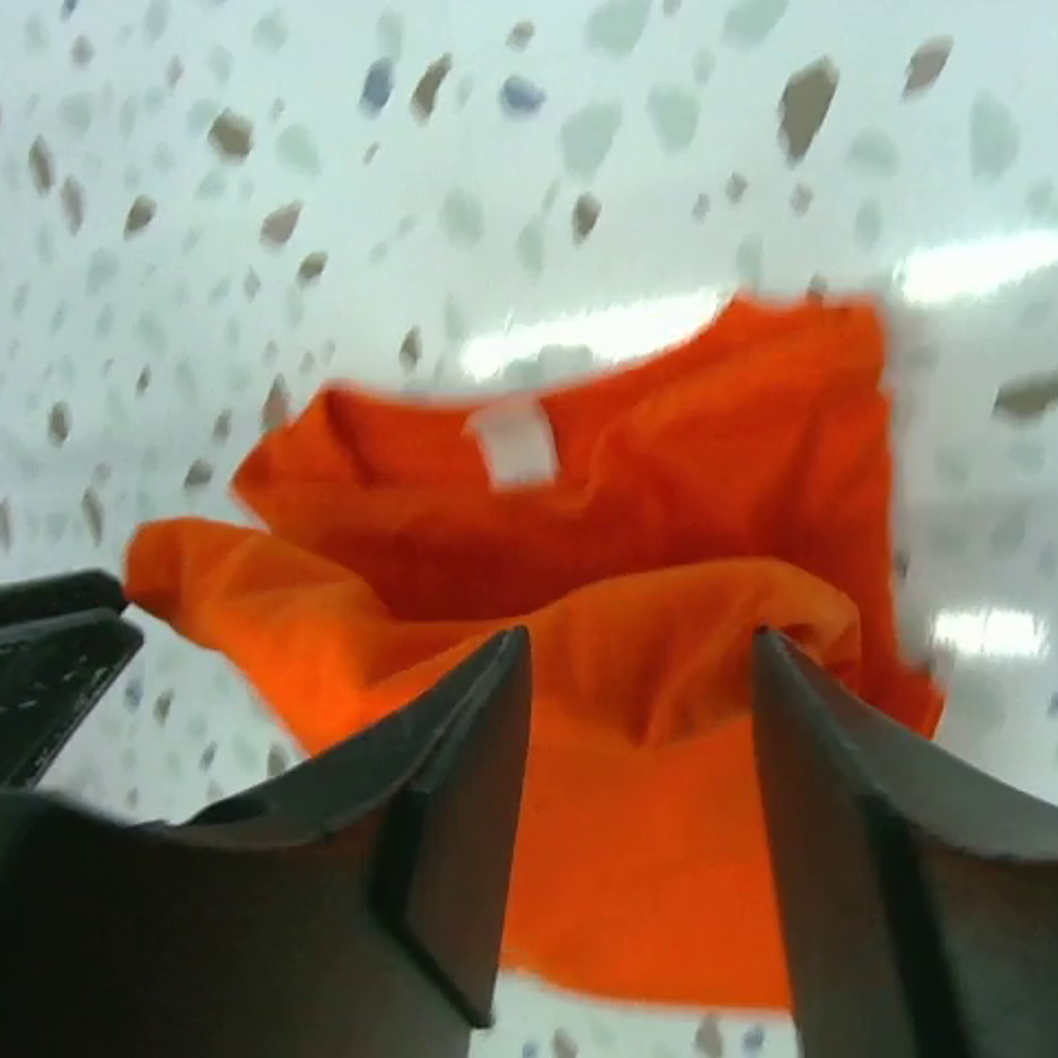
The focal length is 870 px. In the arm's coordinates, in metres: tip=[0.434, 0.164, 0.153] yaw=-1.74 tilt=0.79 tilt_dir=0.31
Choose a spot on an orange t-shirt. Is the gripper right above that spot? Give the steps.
Orange t-shirt: pixel (713, 508)
Going straight down, the gripper lands at: (812, 533)
Gap right in the image ≈ -0.028 m
Gap up in the image ≈ 0.006 m
Image right, in the arm's axes = (cos(yaw), sin(yaw)) = (cos(-1.74), sin(-1.74)) = (-0.168, -0.986)
Image up, in the arm's axes = (-sin(yaw), cos(yaw)) = (0.986, -0.168)
Move = gap right × image right + gap up × image up = -0.028 × (-0.168, -0.986) + 0.006 × (0.986, -0.168) = (0.011, 0.027) m
Goal = tip + move = (0.434, 0.164) + (0.011, 0.027) = (0.445, 0.191) m
Distance to move = √(0.011² + 0.027²) = 0.029 m
Lined up (within 0.02 m)? 0.029 ≥ 0.02, so no
